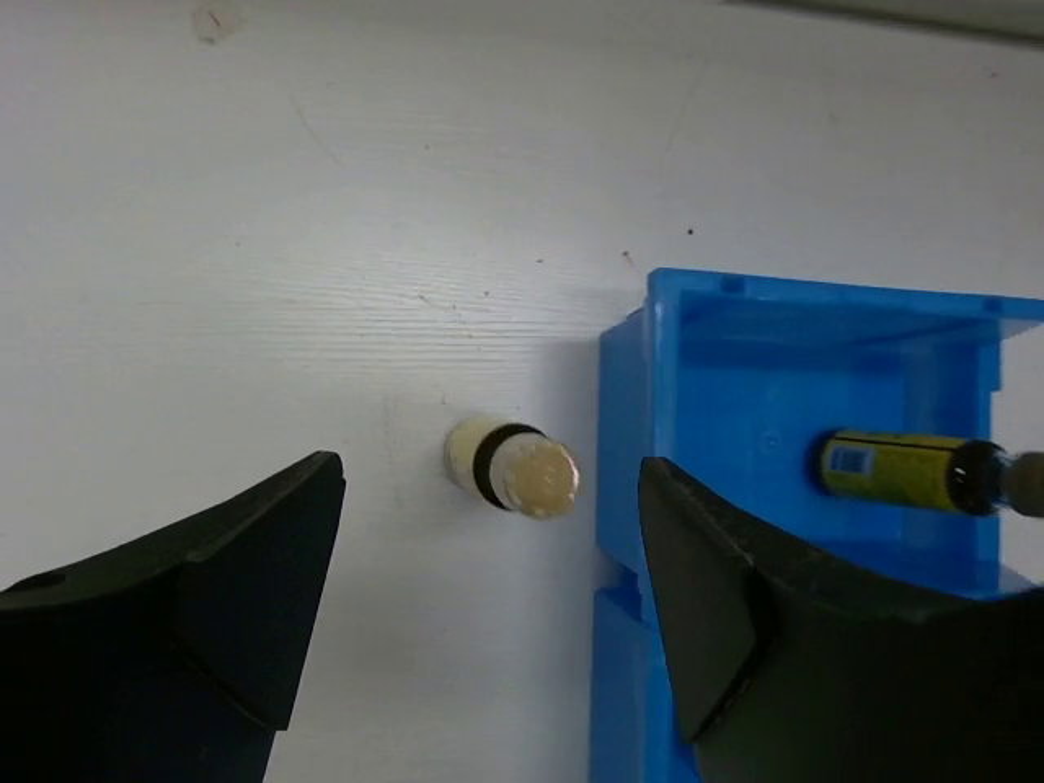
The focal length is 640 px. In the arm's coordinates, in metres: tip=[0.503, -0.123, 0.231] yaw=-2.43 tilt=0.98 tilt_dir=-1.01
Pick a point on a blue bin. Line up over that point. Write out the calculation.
Blue bin: pixel (734, 367)
Where the gripper would land: (419, 457)
Offset right in the image ~ 0.193 m
Offset up in the image ~ 0.054 m
Image right, in the arm's axes = (cos(yaw), sin(yaw)) = (cos(-2.43), sin(-2.43)) = (-0.757, -0.653)
Image up, in the arm's axes = (-sin(yaw), cos(yaw)) = (0.653, -0.757)
Move = offset right * image right + offset up * image up = 0.193 * (-0.757, -0.653) + 0.054 * (0.653, -0.757) = (-0.111, -0.167) m
New position = tip + move = (0.503, -0.123) + (-0.111, -0.167) = (0.392, -0.290) m
Distance to move = sqrt((-0.111)**2 + (-0.167)**2) = 0.201 m
Lined up to begin with (within 0.02 m)? 0.201 >= 0.02, so no
